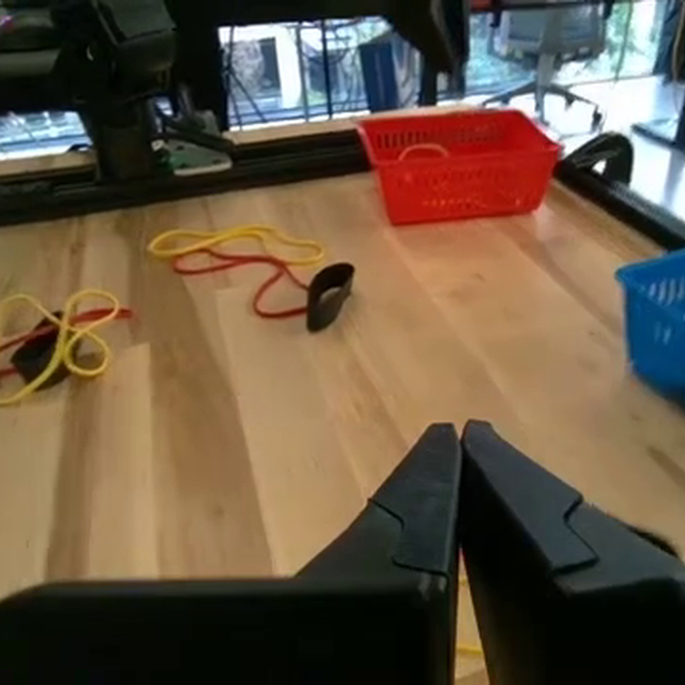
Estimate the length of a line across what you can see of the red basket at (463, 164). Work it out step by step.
Real size ≈ 14.1 cm
Edges: (378, 172), (558, 155)
Size in the image = √((558 - 378)² + (172 - 155)²) = 181 px
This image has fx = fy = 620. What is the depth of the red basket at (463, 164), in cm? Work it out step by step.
Distance from the camera = focal length · real size / size in the image = 620 · 14.1 / 181 = 48.3 cm
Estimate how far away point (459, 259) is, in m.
0.451
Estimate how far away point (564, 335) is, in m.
0.373
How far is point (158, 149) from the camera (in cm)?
56.0
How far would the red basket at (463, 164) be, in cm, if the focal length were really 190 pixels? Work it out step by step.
Distance from the camera = focal length · real size / size in the image = 190 · 14.1 / 181 = 14.8 cm
